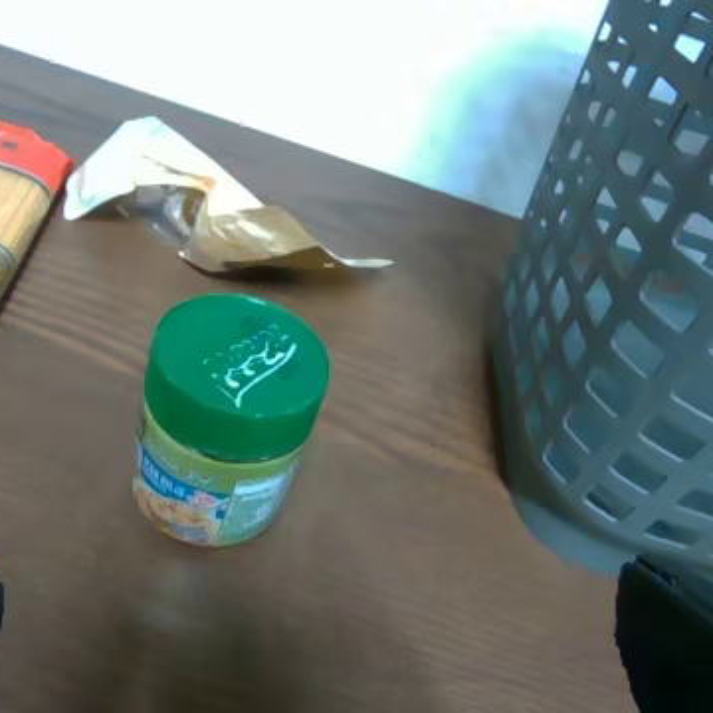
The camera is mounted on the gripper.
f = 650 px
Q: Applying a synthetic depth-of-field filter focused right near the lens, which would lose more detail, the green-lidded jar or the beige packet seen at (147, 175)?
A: the beige packet
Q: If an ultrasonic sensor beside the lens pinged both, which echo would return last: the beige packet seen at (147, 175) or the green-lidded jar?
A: the beige packet
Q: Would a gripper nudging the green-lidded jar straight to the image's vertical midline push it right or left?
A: right
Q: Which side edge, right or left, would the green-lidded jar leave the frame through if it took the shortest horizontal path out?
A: left
